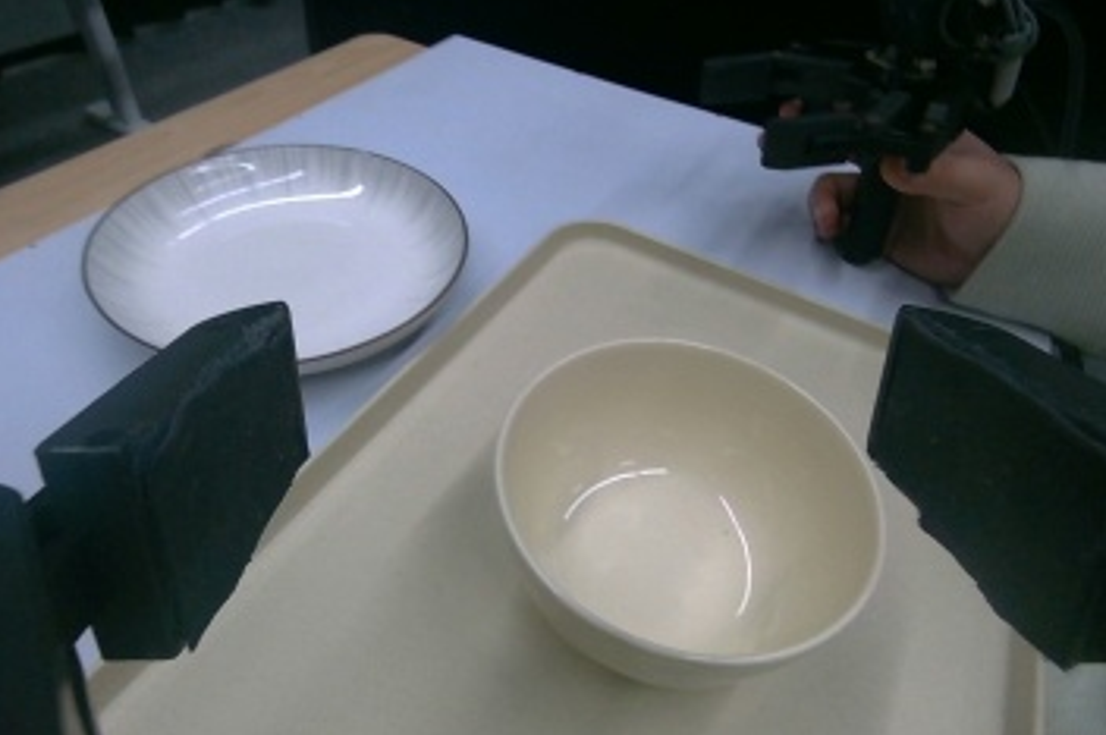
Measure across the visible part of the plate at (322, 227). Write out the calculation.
Real size ≈ 18.0 cm
Edges: (98, 222), (455, 281)
Apparent size = sqrt((455 - 98)^2 + (281 - 222)^2) = 362 px
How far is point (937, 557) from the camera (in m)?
0.271
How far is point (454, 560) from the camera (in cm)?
25.6
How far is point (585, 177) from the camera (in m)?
0.462
